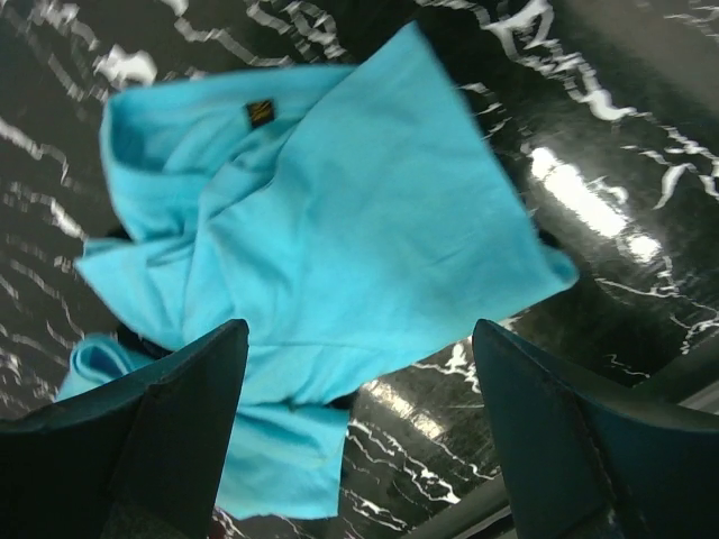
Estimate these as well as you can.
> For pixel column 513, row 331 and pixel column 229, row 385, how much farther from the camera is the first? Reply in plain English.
Relative to the camera, pixel column 513, row 331 is deeper than pixel column 229, row 385 by 13.3cm.
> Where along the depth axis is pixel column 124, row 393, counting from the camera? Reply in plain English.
Pixel column 124, row 393 appears at a camera distance of 8.6cm.
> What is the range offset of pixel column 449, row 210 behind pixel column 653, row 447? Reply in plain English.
The additional distance from the camera to pixel column 449, row 210, beyond pixel column 653, row 447, is 16.9cm.
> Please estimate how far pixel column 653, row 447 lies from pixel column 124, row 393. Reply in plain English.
The straight-line distance between pixel column 653, row 447 and pixel column 124, row 393 is 9.1cm.
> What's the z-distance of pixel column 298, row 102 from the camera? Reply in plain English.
The scene depth at pixel column 298, row 102 is 23.1cm.
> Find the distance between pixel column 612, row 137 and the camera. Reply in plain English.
Pixel column 612, row 137 lies at roughly 20.9cm from the camera.
